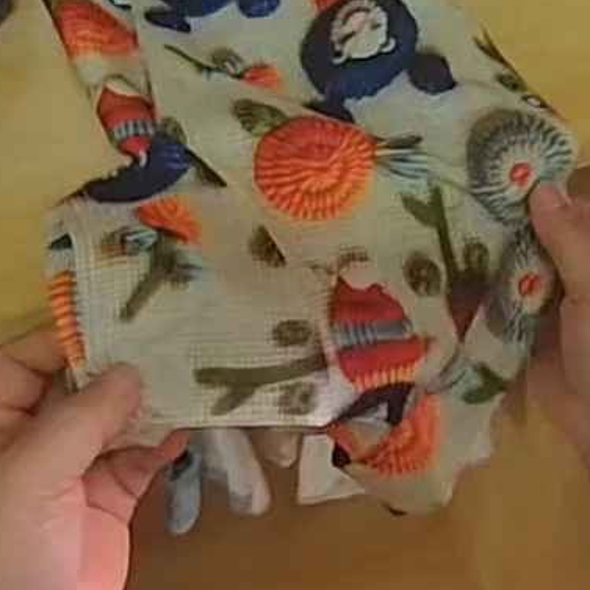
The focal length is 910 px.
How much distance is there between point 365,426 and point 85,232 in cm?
15.1

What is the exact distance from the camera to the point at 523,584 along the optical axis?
1160mm

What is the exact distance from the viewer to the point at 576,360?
38.6 cm

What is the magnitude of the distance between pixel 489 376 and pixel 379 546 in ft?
3.318

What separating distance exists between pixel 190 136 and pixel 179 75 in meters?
0.046

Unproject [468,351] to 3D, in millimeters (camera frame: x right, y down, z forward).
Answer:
(77, 24, 410)

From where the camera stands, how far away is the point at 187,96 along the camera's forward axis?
0.398 m

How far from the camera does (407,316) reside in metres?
0.395

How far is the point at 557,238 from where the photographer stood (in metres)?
0.390

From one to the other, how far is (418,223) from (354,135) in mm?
47

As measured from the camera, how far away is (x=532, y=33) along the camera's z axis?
477 mm

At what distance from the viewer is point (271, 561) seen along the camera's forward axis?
135.8 cm

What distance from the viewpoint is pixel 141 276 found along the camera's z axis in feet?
1.103

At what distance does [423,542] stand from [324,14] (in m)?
1.064

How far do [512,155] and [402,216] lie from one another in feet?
0.189

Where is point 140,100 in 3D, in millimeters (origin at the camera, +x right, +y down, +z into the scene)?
(-72, -91, 417)

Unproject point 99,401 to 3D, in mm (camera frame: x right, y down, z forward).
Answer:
(-68, 36, 330)

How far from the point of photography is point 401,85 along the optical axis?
0.411 m
